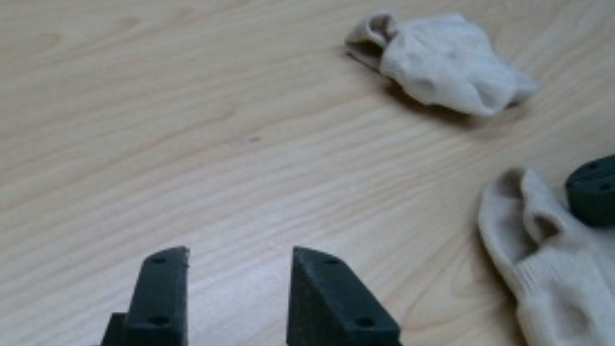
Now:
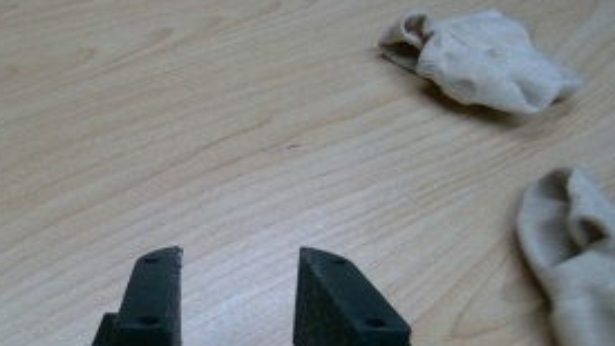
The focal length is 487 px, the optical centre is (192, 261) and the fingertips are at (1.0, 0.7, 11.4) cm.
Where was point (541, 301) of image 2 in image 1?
[502, 296]
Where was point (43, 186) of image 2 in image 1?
out of view
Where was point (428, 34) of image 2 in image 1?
[392, 34]
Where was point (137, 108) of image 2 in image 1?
[100, 96]
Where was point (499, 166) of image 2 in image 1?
[456, 165]
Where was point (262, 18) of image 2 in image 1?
[232, 12]
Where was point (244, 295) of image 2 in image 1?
[198, 285]
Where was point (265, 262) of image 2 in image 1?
[221, 252]
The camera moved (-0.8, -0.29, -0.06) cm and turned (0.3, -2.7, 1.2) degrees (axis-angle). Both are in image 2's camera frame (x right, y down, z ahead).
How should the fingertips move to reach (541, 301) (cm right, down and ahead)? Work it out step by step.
Match in image 1: (502, 296)
Lens distortion: small
With the camera's turn undone = (502, 296) rotated by (-0.3, 2.7, -1.2) degrees = (536, 293)
Disparity in y = 293 − 301 = -8 px, too small to triangulate
Depth by eye ≈ 18.5 cm
Right of the camera = (x − centre x) × depth ÷ focal length = (541 − 192) × 18.5 ÷ 487 = 13.3 cm
Down from the camera = (y − centre y) × depth ÷ focal length = (301 − 261) × 18.5 ÷ 487 = 1.5 cm
From the fingertips = (right, down, depth) − fingertips = (13.3, 1.5, 18.5) − (1.0, 0.7, 11.4) = (12.3, 0.8, 7.1) cm
Between the fingers? no
